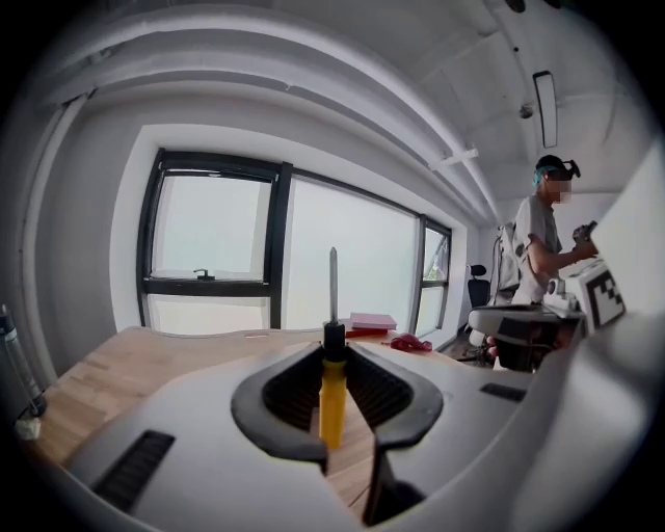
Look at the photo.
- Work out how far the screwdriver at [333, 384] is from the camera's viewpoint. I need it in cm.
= 9.6
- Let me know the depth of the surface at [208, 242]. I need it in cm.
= 87.7
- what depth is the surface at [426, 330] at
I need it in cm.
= 213.6
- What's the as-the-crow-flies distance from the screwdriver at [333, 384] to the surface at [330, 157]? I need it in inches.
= 44.7
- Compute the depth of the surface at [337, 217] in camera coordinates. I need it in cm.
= 131.4
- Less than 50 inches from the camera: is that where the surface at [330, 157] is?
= Yep.
